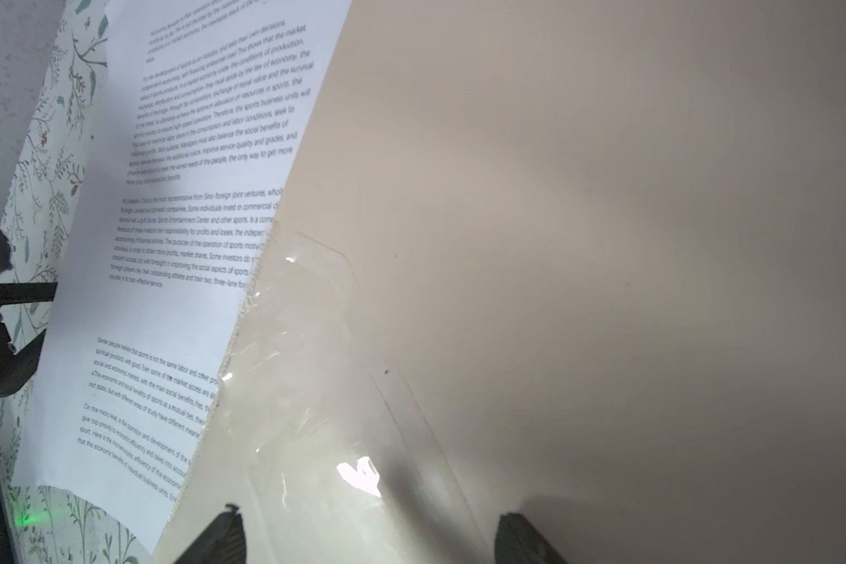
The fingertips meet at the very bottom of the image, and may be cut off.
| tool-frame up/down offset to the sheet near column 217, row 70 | up: 110 mm |
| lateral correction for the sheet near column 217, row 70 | left |
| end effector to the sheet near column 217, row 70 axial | 165 mm |
